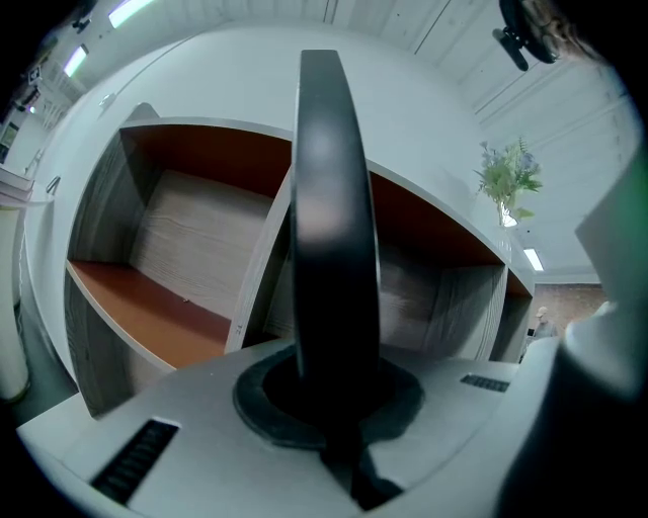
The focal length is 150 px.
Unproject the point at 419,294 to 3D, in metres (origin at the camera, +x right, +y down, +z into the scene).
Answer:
(0.182, 0.069, 0.263)

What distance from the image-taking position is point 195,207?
206 mm

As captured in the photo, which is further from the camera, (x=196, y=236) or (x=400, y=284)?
(x=400, y=284)

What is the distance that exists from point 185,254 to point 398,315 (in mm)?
380

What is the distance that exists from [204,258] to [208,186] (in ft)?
0.410

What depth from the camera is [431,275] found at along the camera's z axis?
269 millimetres

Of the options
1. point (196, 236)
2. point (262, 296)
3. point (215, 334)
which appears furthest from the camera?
point (196, 236)

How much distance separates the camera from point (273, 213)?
0.099 m

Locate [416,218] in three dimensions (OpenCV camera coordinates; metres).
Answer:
(0.104, -0.047, 0.154)

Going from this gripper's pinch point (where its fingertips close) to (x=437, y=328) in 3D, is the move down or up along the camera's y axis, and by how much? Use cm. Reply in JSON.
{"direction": "down", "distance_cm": 7.8}

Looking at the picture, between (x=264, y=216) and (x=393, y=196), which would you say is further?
(x=264, y=216)

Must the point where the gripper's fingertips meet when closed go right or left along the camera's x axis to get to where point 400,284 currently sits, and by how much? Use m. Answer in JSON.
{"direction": "right", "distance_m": 0.128}

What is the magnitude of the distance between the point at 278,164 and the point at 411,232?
0.185 metres

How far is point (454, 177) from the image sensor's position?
1.048 ft

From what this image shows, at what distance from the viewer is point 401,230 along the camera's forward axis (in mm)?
198

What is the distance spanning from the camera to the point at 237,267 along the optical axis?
0.703 ft

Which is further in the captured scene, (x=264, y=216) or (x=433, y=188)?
(x=433, y=188)

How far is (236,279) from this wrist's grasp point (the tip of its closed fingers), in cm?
17.7

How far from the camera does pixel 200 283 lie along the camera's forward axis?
202mm

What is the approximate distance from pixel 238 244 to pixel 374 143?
335 millimetres

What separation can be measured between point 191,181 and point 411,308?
18.38 inches

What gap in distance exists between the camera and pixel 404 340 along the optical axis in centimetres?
25.2

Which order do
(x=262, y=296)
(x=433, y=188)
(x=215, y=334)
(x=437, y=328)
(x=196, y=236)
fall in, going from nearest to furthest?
(x=262, y=296), (x=215, y=334), (x=196, y=236), (x=437, y=328), (x=433, y=188)

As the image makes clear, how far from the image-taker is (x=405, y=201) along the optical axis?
5.34 inches

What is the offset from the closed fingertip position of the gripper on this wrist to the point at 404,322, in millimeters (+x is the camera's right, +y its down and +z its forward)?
(140, 64, 144)

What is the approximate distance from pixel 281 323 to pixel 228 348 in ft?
0.453

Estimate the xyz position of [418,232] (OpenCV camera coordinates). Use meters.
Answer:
(0.125, -0.036, 0.184)
